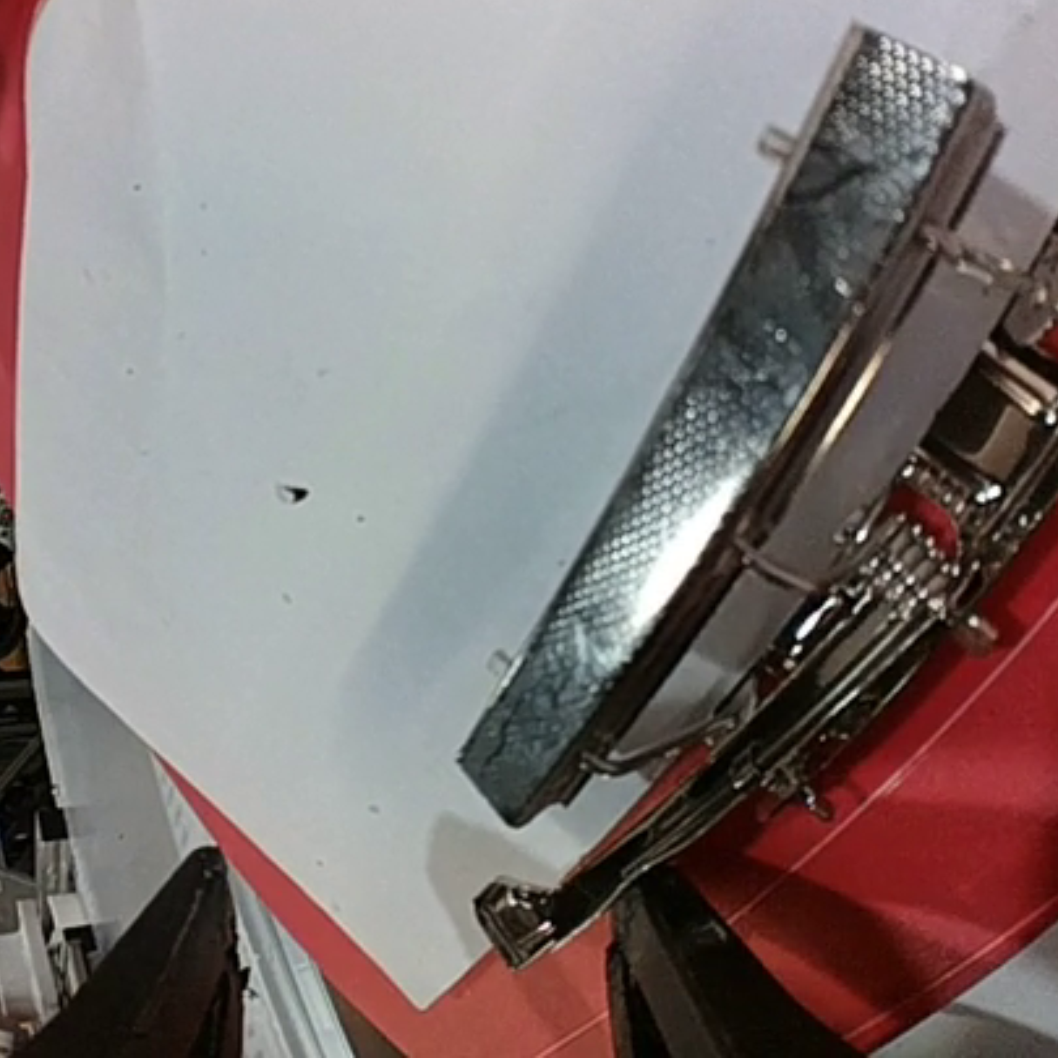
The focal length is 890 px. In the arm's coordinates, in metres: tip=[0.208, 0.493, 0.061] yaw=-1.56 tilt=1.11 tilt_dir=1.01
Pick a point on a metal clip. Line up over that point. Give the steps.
Metal clip: at (722, 408)
Spot straight below the gripper: (555, 849)
Error right in the picture ≈ 0.040 m
Error up in the picture ≈ 0.052 m
Picture right, in the arm's axes = (cos(yaw), sin(yaw)) = (cos(-1.56), sin(-1.56)) = (0.011, -1.000)
Picture up, in the arm's axes = (-sin(yaw), cos(yaw)) = (1.000, 0.011)
Move = error right * picture right + error up * picture up = 0.040 * (0.011, -1.000) + 0.052 * (1.000, 0.011) = (0.052, -0.039) m
Goal = tip + move = (0.208, 0.493) + (0.052, -0.039) = (0.260, 0.454) m
Length of the move = sqrt(0.052^2 + (-0.039)^2) = 0.065 m
Lined up already (within 0.02 m)? 0.065 >= 0.02, so no
